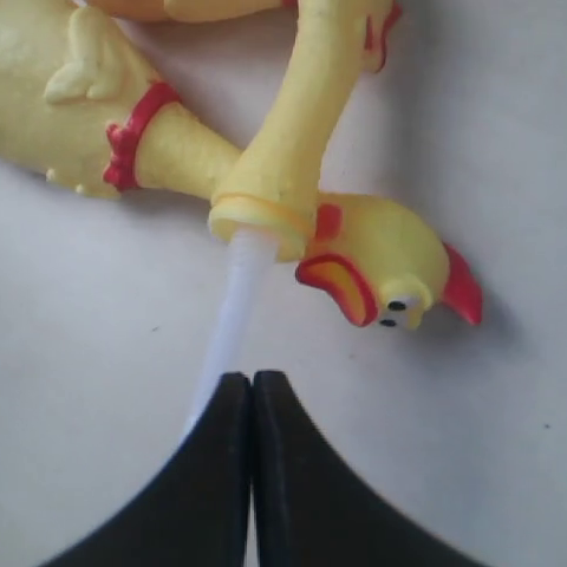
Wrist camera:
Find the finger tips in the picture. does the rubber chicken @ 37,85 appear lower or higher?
Higher.
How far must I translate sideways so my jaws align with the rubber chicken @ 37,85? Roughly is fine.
Left by 9cm.
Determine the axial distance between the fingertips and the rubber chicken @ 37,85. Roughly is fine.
Roughly 16cm.
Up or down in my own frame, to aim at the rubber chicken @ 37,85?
Up.
